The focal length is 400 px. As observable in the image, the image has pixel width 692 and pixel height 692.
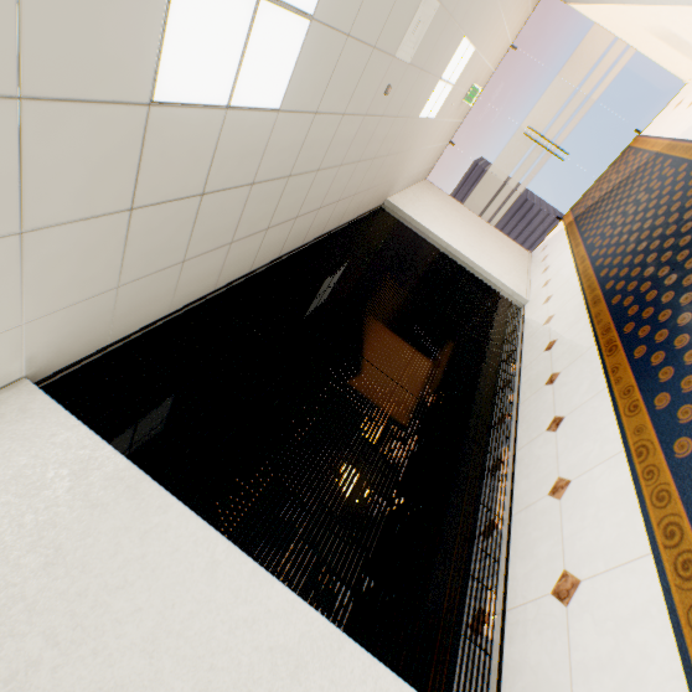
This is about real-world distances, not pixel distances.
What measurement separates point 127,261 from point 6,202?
2.44 ft

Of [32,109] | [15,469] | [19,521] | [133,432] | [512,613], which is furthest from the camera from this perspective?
[512,613]

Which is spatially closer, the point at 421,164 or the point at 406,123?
the point at 406,123

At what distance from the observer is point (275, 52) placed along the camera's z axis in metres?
2.04

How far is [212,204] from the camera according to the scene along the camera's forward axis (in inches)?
96.6

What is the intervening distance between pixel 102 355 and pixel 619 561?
315 cm

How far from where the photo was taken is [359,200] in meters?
5.35

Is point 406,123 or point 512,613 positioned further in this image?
point 406,123

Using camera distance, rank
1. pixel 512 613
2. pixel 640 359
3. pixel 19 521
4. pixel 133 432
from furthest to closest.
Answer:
pixel 640 359 → pixel 512 613 → pixel 133 432 → pixel 19 521

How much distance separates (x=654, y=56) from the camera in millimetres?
6633

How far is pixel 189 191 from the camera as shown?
7.16 ft

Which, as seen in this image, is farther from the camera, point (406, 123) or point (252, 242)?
point (406, 123)

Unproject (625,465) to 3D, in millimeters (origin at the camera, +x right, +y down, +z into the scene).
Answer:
(1719, 729, 2439)

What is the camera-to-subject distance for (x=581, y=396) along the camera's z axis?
3.38 metres

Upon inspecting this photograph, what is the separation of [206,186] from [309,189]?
4.95 ft

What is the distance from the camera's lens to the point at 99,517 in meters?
1.80

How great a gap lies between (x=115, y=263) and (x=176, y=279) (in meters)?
0.62

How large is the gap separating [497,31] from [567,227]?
11.9 ft

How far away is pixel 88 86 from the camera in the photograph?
4.44 ft

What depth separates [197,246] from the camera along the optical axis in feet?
8.62

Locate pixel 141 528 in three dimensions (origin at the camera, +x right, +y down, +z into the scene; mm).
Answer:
(-930, 831, 1847)

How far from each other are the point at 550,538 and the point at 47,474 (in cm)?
287

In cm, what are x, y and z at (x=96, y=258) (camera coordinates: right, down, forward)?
(-121, -43, 192)
